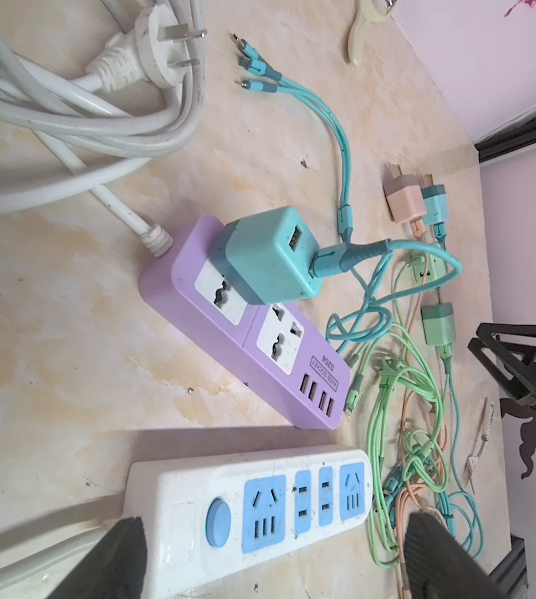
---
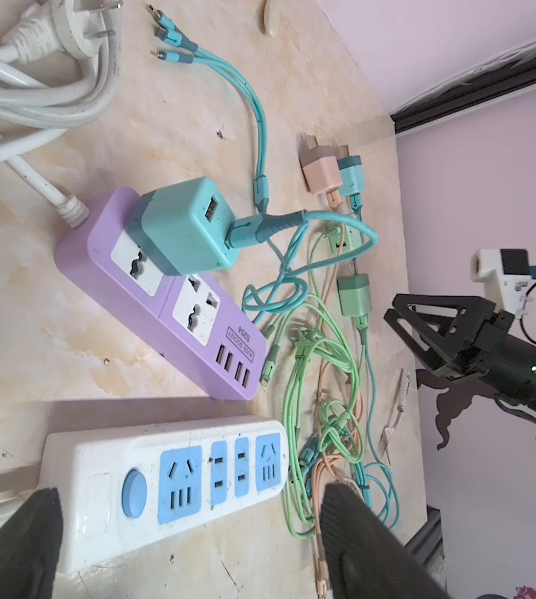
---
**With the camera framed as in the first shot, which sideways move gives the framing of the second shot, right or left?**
Right

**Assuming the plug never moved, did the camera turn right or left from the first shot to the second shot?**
Right

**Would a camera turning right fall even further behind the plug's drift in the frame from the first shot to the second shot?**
Yes

